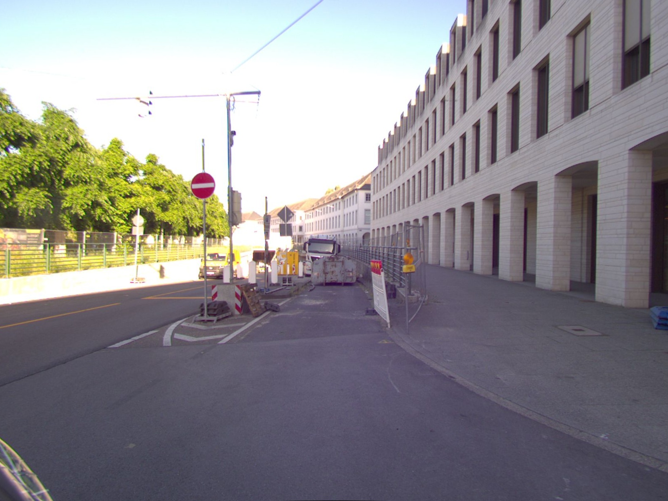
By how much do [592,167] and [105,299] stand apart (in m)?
17.5

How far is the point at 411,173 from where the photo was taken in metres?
39.6

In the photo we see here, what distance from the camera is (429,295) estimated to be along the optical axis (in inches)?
512

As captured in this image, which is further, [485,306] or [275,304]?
[275,304]

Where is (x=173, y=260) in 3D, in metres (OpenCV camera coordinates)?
(-12.82, 0.76, 33.42)

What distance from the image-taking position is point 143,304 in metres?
13.9

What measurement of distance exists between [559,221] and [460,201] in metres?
11.3

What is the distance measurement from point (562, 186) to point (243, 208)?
1000cm

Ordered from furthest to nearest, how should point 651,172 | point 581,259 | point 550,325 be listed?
point 581,259
point 651,172
point 550,325

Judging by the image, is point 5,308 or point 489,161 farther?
point 489,161

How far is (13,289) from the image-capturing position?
15.0m

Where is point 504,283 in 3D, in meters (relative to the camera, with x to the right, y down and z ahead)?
(7.03, 1.31, 17.11)

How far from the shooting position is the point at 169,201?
42776 millimetres

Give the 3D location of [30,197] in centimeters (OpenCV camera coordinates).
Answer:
(-1679, -287, 2315)

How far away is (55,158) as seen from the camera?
27.4 meters

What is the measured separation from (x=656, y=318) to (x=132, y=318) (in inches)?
461

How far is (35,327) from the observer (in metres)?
9.12

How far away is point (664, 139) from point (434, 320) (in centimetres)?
634

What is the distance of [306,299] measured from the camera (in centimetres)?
1558

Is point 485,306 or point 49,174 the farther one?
point 49,174

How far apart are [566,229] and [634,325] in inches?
232

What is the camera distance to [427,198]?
34.3m

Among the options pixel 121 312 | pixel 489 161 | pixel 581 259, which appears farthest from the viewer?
pixel 489 161
